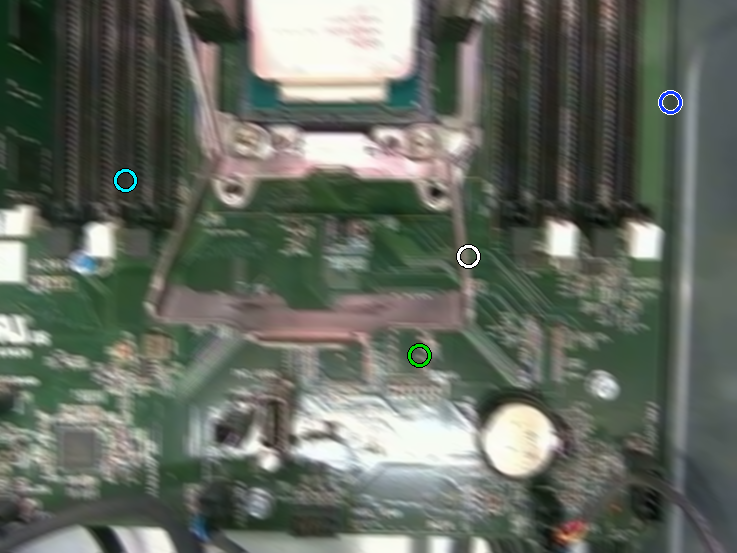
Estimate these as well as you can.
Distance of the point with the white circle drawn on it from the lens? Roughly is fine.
approximately 17 cm
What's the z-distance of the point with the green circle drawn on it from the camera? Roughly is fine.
approximately 17 cm
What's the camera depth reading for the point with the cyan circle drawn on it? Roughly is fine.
approximately 16 cm
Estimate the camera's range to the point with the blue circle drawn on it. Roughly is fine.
approximately 16 cm
